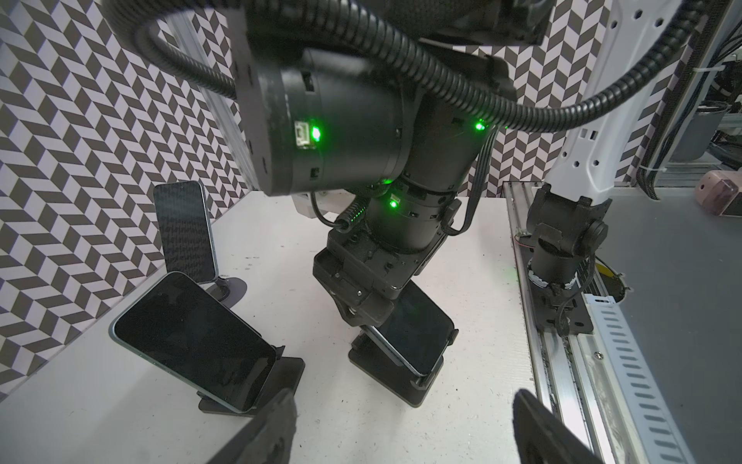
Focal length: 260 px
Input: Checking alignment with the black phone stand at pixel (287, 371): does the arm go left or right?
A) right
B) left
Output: B
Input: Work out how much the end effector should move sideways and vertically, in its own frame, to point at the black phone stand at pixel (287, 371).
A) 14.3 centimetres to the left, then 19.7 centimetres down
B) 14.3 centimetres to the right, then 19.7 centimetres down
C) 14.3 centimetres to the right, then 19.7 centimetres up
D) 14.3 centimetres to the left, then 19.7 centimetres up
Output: A
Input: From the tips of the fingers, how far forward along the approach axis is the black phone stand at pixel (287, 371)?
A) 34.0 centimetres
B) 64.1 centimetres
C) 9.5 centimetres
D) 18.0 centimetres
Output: D
